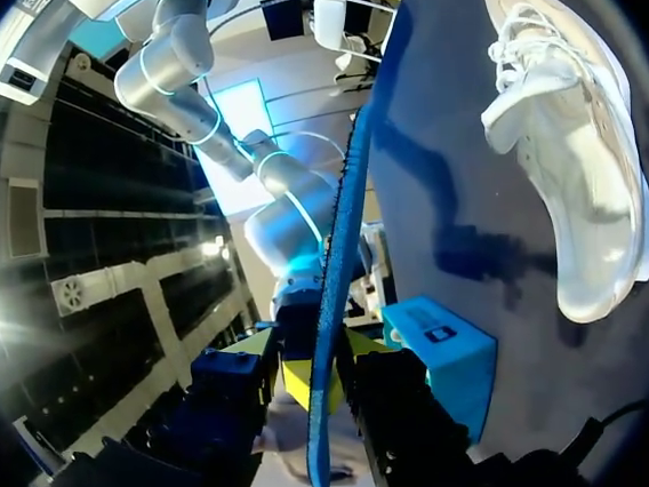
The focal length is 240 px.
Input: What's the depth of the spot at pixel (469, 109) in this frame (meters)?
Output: 0.272
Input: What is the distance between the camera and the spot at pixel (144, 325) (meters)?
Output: 3.070
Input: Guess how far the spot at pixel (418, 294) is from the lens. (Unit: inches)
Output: 28.0
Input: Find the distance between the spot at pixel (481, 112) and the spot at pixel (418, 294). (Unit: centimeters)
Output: 57.7
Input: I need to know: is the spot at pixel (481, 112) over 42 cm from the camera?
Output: nope
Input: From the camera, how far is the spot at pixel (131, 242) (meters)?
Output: 3.153
